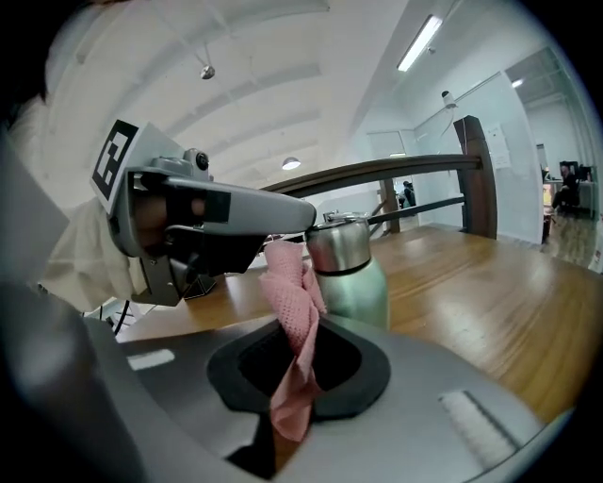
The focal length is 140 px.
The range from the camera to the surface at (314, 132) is 4.4 meters.
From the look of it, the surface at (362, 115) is 1.8 meters from the camera.
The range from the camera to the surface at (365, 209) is 2.3 meters.
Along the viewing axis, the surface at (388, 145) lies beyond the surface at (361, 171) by 2.4 meters.
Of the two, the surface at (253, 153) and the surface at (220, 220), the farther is the surface at (253, 153).
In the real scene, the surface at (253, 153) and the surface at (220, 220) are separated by 6.1 meters, point to point.
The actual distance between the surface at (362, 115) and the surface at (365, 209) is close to 1.6 meters.
